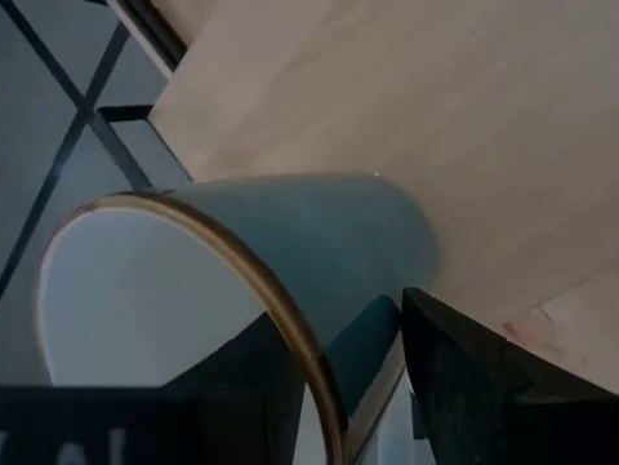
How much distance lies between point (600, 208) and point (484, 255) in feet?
0.149

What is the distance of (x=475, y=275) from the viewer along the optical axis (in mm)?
178

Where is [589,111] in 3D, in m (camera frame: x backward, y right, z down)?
(-0.145, 0.100, -0.043)

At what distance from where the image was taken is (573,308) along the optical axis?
298mm

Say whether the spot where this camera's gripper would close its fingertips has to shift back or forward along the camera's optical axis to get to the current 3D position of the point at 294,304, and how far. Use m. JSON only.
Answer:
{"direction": "back", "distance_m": 0.022}

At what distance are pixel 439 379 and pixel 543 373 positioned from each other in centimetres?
2.2

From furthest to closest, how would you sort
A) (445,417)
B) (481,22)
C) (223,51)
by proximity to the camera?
(223,51), (481,22), (445,417)

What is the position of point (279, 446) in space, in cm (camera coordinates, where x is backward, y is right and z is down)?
(-6.9, -0.5, 3.6)

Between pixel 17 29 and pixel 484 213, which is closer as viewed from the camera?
pixel 484 213

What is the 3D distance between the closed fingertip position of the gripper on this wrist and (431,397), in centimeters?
3.0

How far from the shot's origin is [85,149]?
148.2cm

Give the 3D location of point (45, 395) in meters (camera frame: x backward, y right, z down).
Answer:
(-0.035, -0.022, 0.014)

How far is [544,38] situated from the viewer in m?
0.148

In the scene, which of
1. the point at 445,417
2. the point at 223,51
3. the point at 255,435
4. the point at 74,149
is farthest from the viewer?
the point at 74,149

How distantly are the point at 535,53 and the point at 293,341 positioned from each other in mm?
142

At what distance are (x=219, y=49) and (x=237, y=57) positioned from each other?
0.013 m

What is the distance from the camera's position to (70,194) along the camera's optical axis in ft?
5.203

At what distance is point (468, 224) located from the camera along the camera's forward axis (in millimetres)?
176

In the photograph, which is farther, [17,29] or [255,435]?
[17,29]

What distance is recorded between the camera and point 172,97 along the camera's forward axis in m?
0.249

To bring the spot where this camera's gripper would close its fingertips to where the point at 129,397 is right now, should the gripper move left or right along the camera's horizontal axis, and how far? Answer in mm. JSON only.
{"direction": "left", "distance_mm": 29}

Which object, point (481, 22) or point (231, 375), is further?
point (481, 22)

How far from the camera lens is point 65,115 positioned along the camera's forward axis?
149.9cm

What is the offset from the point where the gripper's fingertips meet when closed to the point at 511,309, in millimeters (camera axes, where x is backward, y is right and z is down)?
(-67, 73, 13)

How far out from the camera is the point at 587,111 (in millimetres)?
146
